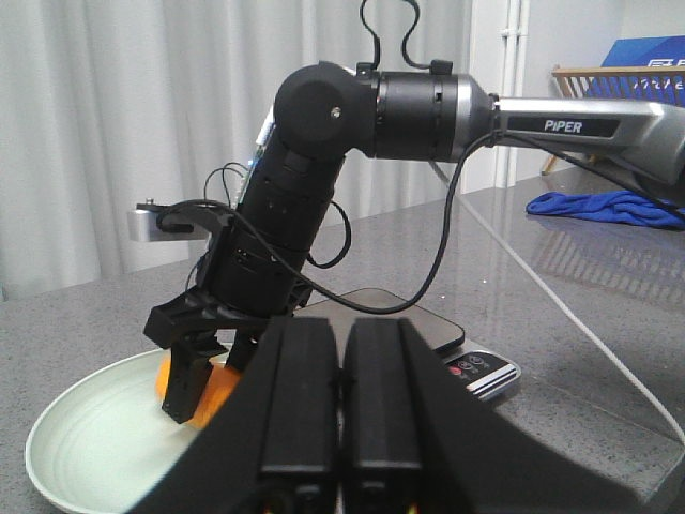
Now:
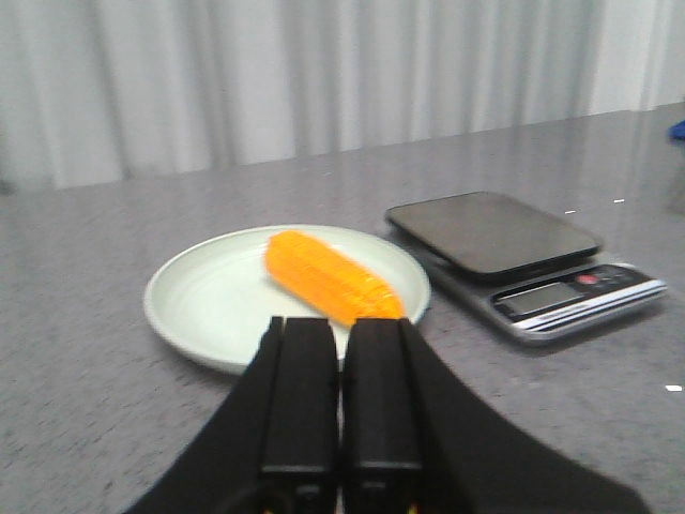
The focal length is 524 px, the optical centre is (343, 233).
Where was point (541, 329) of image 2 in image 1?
hidden
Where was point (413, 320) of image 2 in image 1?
hidden
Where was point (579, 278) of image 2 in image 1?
[450, 369]
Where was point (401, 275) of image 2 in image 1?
hidden
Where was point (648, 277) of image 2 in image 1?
[503, 362]
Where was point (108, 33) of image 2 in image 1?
out of view
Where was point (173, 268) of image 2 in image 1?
[55, 411]
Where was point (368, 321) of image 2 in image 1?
on the gripper
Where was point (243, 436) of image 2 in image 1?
on the gripper
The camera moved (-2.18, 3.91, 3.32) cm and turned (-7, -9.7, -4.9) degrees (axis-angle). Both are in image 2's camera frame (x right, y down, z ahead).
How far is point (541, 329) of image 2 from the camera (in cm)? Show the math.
Match in image 1: hidden, so can't triangulate
Depth ~ 34.1 cm
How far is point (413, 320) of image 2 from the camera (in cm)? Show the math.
Match in image 1: hidden, so can't triangulate
Depth ~ 33.4 cm
